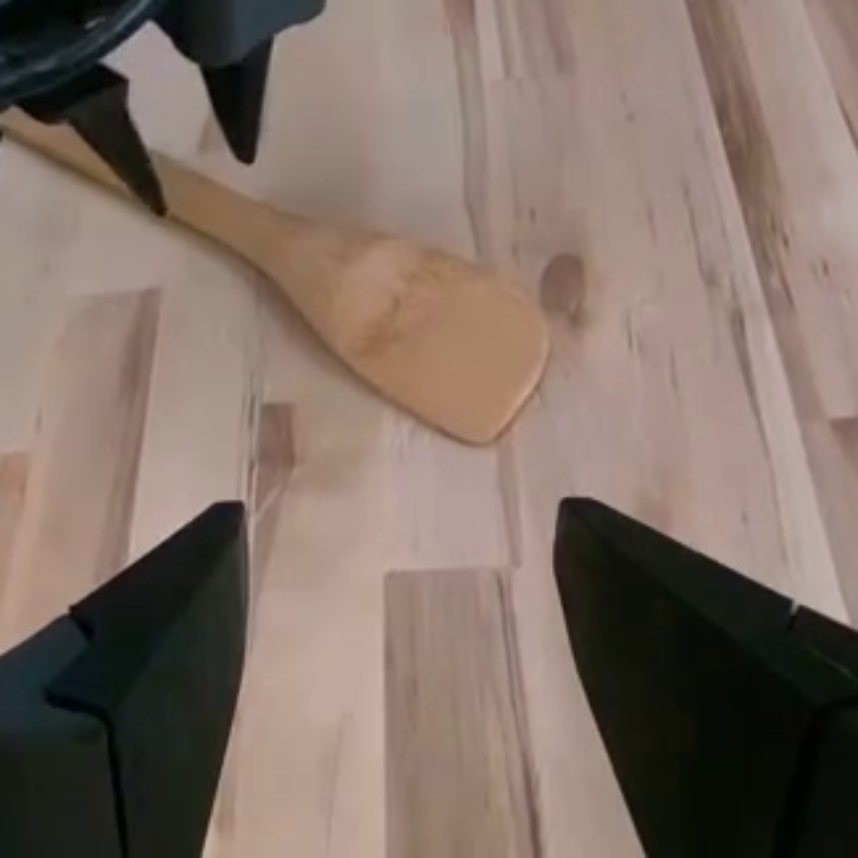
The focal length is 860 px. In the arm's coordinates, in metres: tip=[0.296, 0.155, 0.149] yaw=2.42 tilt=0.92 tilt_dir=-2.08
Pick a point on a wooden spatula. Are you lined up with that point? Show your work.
Wooden spatula: pixel (427, 322)
Spot straight below the gripper: (517, 722)
Offset right in the image ≈ -0.018 m
Offset up in the image ≈ 0.136 m
Image right, in the arm's axes = (cos(yaw), sin(yaw)) = (cos(2.42), sin(2.42)) = (-0.751, 0.661)
Image up, in the arm's axes = (-sin(yaw), cos(yaw)) = (-0.661, -0.751)
Move = offset right · image right + offset up · image up = -0.018 · (-0.751, 0.661) + 0.136 · (-0.661, -0.751) = (-0.076, -0.114) m
Goal = tip + move = (0.296, 0.155) + (-0.076, -0.114) = (0.220, 0.041) m
Distance to move = √((-0.076)² + (-0.114)²) = 0.137 m
Lined up (within 0.02 m)? 0.137 ≥ 0.02, so no
